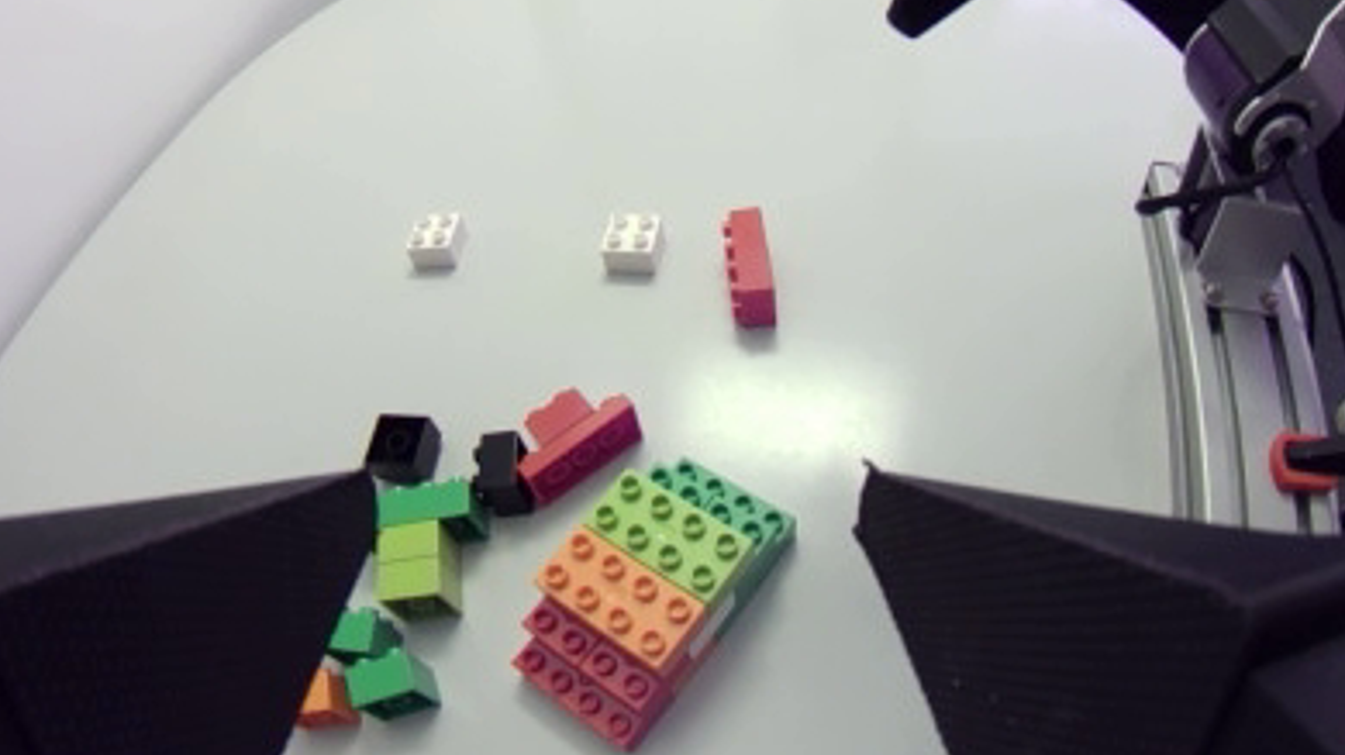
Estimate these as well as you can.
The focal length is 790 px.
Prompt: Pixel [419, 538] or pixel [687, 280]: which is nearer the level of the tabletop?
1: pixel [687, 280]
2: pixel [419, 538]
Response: 1: pixel [687, 280]

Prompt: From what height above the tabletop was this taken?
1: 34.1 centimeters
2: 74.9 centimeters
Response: 1: 34.1 centimeters

